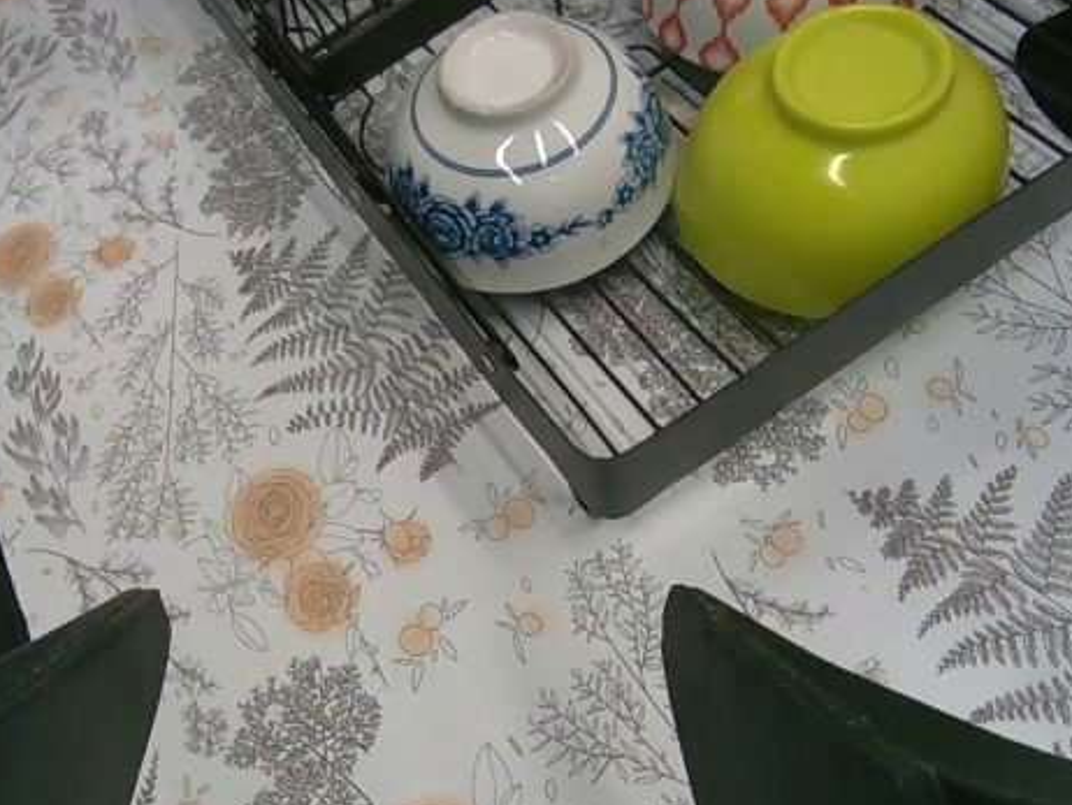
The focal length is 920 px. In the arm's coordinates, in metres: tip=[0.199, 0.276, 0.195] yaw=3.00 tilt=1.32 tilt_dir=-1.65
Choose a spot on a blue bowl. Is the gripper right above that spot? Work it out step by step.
Blue bowl: pixel (523, 147)
Going straight down, the gripper lands at: (542, 770)
Offset right in the picture ≈ 0.015 m (as if seen from straight overhead; perspective puts the point's pixel left of the landing spot)
Offset up in the picture ≈ 0.194 m
Picture right, in the arm's axes = (cos(yaw), sin(yaw)) = (cos(3.00), sin(3.00)) = (-0.990, 0.141)
Picture up, in the arm's axes = (-sin(yaw), cos(yaw)) = (-0.141, -0.990)
Move = offset right · picture right + offset up · picture up = 0.015 · (-0.990, 0.141) + 0.194 · (-0.141, -0.990) = (-0.042, -0.190) m
Goal = tip + move = (0.199, 0.276) + (-0.042, -0.190) = (0.157, 0.086) m
Length of the move = √((-0.042)² + (-0.190)²) = 0.195 m
Lined up (within 0.02 m)? 0.195 ≥ 0.02, so no
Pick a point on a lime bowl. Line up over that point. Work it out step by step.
Lime bowl: pixel (850, 147)
Going straight down, the gripper lands at: (542, 770)
Offset right in the picture ≈ 0.115 m
Offset up in the picture ≈ 0.167 m
Picture right, in the arm's axes = (cos(yaw), sin(yaw)) = (cos(3.00), sin(3.00)) = (-0.990, 0.141)
Picture up, in the arm's axes = (-sin(yaw), cos(yaw)) = (-0.141, -0.990)
Move = offset right · picture right + offset up · picture up = 0.115 · (-0.990, 0.141) + 0.167 · (-0.141, -0.990) = (-0.137, -0.149) m
Goal = tip + move = (0.199, 0.276) + (-0.137, -0.149) = (0.062, 0.127) m
Length of the move = √((-0.137)² + (-0.149)²) = 0.202 m
Lined up before the move (within 0.02 m)? 0.202 ≥ 0.02, so no
